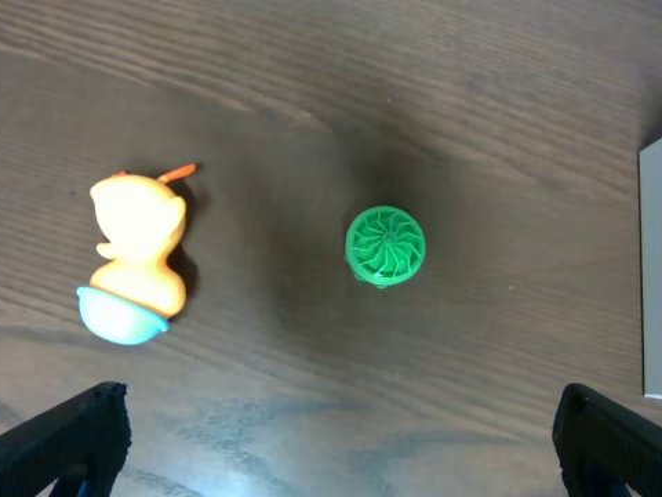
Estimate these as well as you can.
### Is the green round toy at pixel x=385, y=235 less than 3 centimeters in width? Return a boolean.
False

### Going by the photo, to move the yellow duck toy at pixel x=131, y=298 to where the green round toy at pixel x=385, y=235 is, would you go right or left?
right

